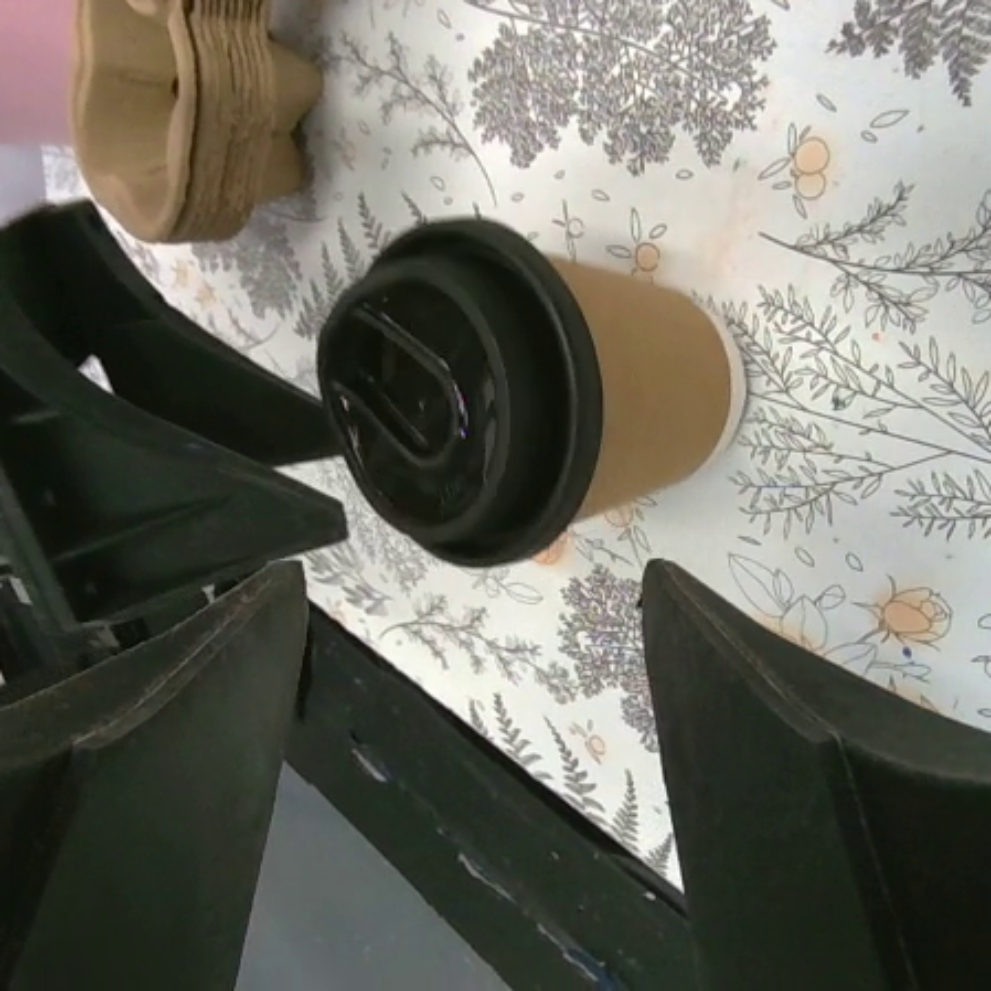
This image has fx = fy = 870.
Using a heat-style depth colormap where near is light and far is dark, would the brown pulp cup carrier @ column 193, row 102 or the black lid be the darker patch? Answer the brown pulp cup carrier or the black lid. The brown pulp cup carrier.
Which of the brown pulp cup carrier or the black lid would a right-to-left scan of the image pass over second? The brown pulp cup carrier.
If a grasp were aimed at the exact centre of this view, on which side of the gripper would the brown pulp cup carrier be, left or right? Left.
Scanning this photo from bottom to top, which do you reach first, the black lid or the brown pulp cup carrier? The black lid.
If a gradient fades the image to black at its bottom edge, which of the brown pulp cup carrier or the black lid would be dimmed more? The black lid.
